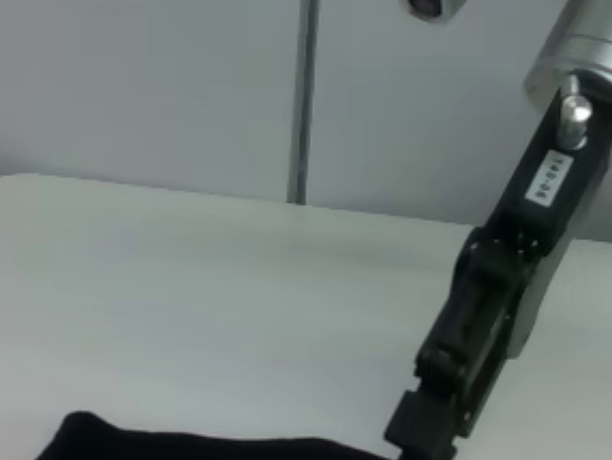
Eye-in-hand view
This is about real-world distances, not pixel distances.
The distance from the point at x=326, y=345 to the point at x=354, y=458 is 138 millimeters.
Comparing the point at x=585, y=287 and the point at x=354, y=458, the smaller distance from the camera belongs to the point at x=354, y=458.
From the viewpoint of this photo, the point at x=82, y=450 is 460 millimeters away.
